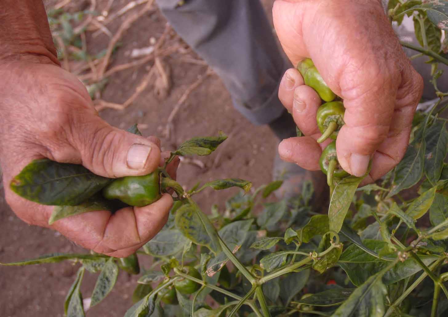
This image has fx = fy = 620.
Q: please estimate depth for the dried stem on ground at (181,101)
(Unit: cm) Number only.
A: 86.0
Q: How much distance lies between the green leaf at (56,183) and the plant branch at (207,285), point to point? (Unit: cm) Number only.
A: 10.6
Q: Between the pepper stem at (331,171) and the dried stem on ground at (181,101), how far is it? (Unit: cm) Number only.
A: 50.0
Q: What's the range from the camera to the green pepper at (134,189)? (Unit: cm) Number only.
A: 37.4
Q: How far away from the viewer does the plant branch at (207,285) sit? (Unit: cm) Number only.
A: 36.6
